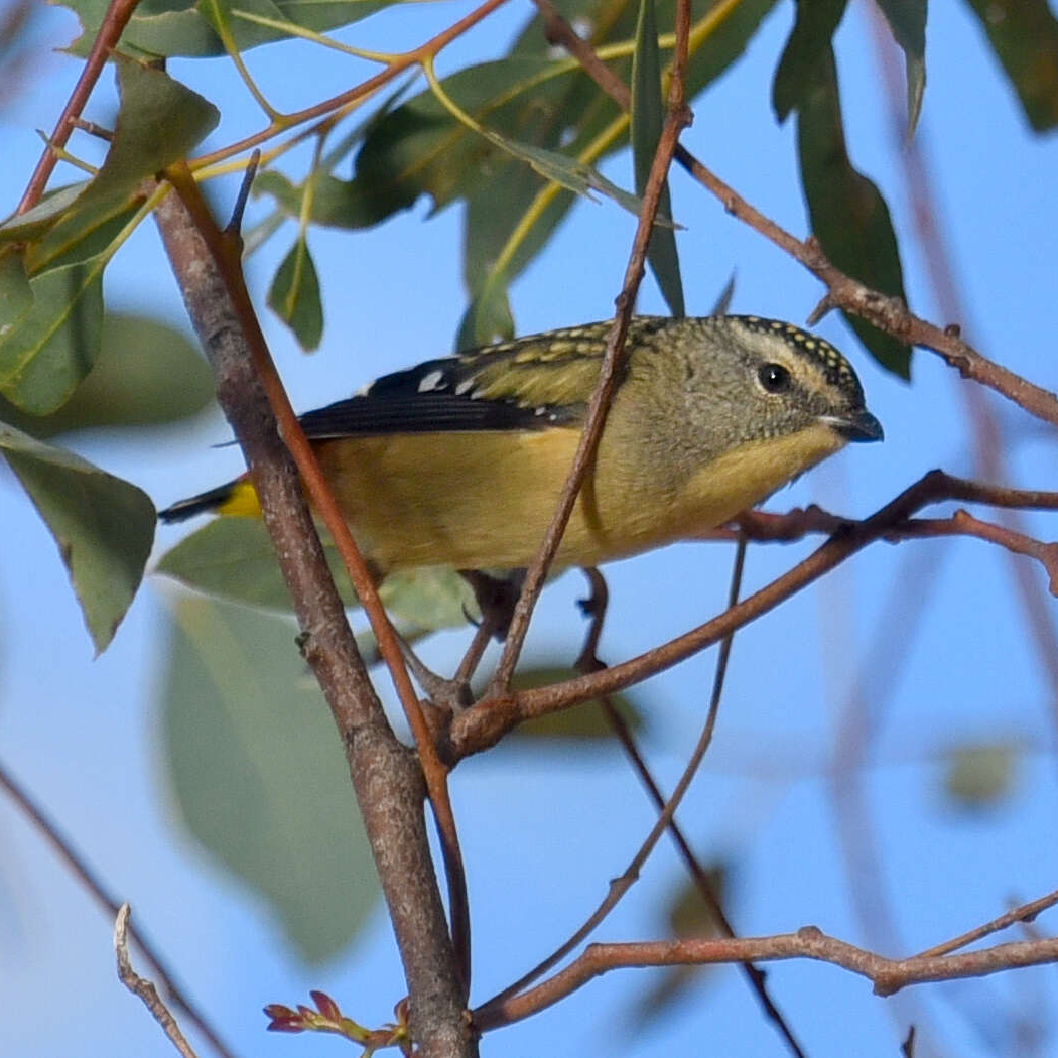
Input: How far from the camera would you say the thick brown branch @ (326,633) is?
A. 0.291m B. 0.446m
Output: A
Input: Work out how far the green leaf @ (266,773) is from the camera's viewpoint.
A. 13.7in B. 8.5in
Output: A
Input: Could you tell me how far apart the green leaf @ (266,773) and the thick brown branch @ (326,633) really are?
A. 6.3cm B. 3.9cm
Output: A
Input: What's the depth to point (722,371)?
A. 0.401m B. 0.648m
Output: A
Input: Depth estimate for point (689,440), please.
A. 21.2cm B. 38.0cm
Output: B
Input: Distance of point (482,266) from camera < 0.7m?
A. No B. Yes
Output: B
